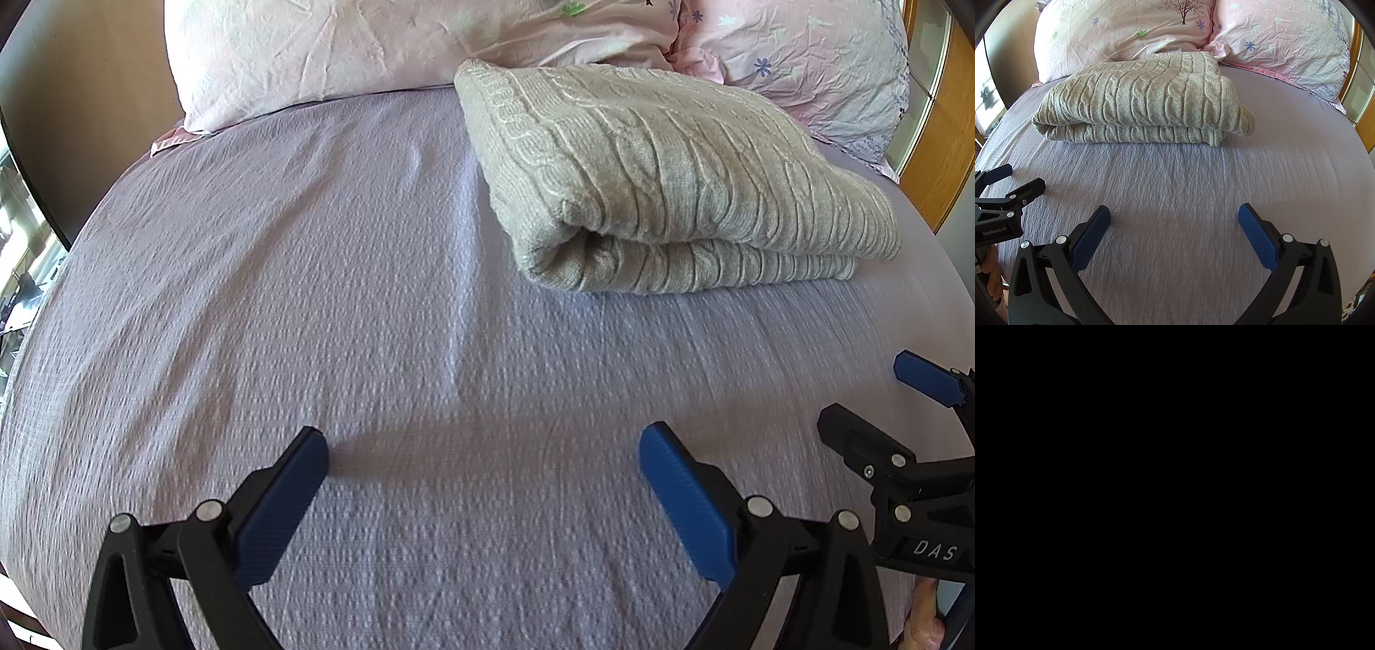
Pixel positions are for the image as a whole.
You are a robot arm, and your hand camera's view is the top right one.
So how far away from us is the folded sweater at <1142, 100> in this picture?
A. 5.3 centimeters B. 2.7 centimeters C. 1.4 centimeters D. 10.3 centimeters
D
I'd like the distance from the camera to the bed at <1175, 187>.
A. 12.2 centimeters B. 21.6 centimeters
A
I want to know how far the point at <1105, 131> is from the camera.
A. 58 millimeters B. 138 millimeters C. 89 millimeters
B
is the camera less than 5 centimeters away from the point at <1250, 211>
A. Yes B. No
B
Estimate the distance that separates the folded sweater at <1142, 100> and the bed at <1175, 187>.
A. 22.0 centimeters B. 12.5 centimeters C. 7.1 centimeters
C
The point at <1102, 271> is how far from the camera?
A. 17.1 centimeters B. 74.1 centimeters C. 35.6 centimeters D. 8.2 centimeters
D
